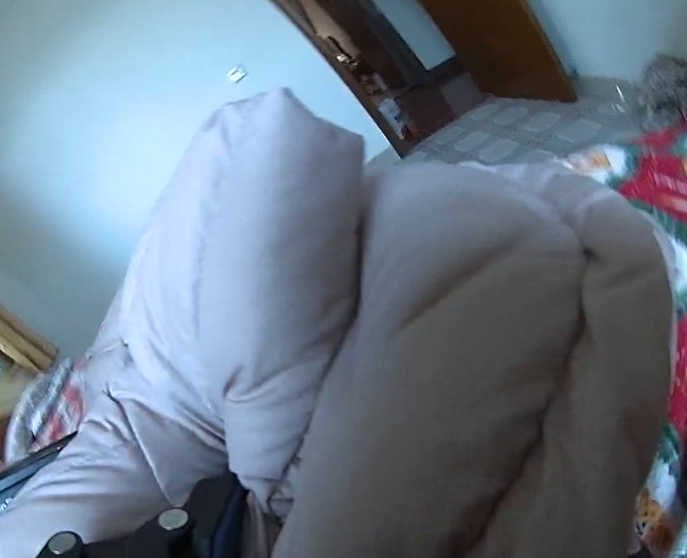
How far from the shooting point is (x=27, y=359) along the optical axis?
1773 millimetres

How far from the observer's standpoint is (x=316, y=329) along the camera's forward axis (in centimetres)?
8.9

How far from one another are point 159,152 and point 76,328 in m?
1.423

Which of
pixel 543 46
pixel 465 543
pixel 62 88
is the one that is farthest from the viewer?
pixel 62 88

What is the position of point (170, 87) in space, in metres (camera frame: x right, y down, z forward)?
(-0.996, -1.177, 1.976)

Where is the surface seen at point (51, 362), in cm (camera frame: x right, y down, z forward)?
(-180.0, 42.6, 188.8)

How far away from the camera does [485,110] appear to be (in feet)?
7.520

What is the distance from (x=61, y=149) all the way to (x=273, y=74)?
1407mm

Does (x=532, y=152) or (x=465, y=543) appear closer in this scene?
(x=465, y=543)

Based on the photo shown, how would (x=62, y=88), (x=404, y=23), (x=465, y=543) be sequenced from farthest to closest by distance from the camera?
(x=404, y=23)
(x=62, y=88)
(x=465, y=543)

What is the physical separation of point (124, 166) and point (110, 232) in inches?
17.40

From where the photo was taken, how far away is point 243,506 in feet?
0.257

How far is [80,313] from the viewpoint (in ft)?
7.805

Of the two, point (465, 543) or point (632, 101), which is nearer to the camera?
point (465, 543)

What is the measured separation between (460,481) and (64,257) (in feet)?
9.494

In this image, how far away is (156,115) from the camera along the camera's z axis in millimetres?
2027

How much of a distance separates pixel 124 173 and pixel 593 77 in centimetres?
264.2

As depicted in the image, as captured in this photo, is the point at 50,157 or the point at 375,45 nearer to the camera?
the point at 50,157

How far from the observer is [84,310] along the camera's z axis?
2.377 meters

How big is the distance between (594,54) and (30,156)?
3.206m

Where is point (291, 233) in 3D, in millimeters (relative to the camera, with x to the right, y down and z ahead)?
(-12, -11, 92)

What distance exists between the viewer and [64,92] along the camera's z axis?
1794 millimetres

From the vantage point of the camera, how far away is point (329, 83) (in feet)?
7.049
